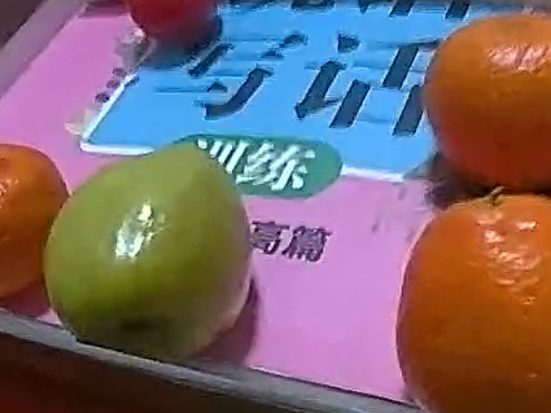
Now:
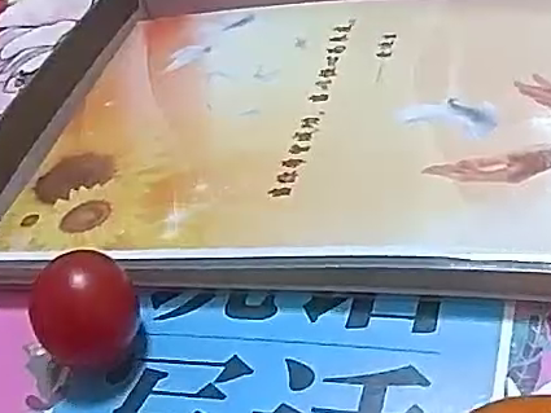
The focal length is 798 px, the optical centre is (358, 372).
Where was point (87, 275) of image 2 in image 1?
out of view
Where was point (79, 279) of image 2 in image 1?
out of view
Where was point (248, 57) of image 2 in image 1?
out of view
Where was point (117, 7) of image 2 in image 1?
out of view
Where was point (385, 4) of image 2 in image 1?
out of view
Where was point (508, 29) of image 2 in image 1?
out of view
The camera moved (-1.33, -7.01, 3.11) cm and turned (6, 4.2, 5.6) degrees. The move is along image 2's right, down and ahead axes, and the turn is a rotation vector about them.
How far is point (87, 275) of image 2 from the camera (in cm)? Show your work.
Match in image 1: out of view, so can't triangulate
Depth ≈ 18.9 cm
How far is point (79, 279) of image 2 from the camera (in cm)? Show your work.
Match in image 1: out of view, so can't triangulate
Depth ≈ 18.8 cm
